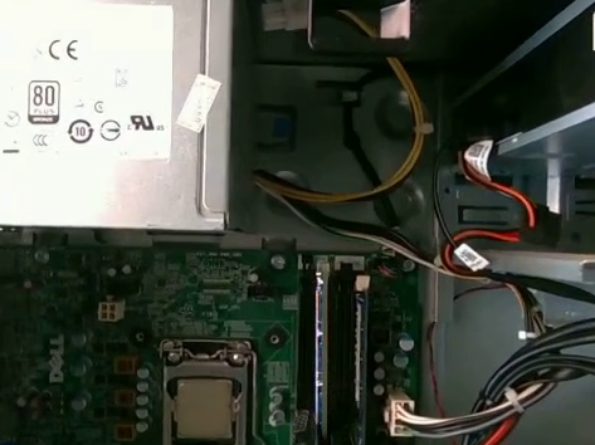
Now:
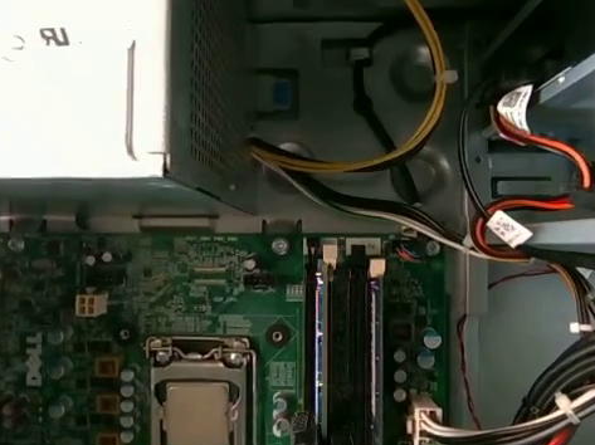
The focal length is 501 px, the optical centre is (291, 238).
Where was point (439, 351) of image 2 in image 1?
[412, 353]
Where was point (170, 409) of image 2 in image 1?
[180, 402]
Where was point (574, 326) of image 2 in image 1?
[521, 333]
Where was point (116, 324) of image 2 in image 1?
[132, 328]
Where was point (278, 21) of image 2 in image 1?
[278, 63]
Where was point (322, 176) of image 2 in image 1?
[317, 203]
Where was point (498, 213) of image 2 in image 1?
[463, 245]
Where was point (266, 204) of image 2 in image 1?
[264, 223]
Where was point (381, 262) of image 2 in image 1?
[366, 278]
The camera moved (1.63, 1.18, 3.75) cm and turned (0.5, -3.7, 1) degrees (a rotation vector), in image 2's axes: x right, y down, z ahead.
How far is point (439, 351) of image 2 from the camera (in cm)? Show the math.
In image 1: (412, 353)
Lens distortion: small
Corrected for the turn = (412, 353) rotated by (-0.5, 3.7, -1) degrees = (449, 357)
Parallax in x = 449 − 439 = 10 px
Pixels from centre = 449 − 291 = 158 px
Depth = (focal length × move right − pixels from centre × move ahead) ÷ parallax = (501 × 1.63 − 158 × 3.75) ÷ 10 = (816.63 − 592.5) ÷ 10 = 224.13 ÷ 10 = 22.4 cm
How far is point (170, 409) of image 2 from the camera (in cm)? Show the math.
In image 1: (180, 402)
Lens distortion: small
Corrected for the turn = (180, 402) rotated by (-0.5, 3.7, -1) degrees = (216, 406)
Parallax in x = 216 − 170 = 46 px
Pixels from centre = 216 − 291 = -75 px
Depth = (focal length × move right − pixels from centre × move ahead) ÷ parallax = (501 × 1.63 − (-75) × 3.75) ÷ 46 = (816.63 − (-281.25)) ÷ 46 = 1097.88 ÷ 46 = 23.9 cm
